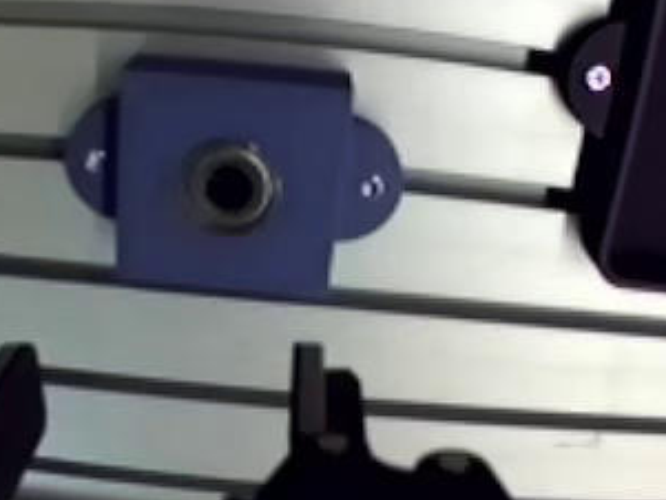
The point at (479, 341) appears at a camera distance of 33.4 centimetres.
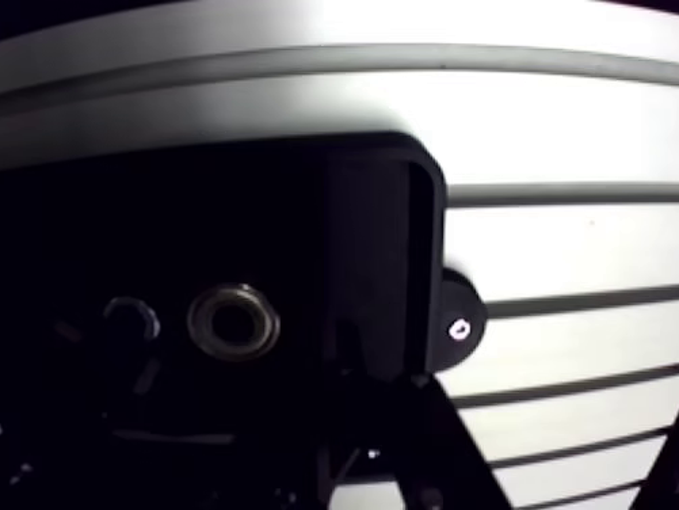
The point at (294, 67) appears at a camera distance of 16.4 centimetres.
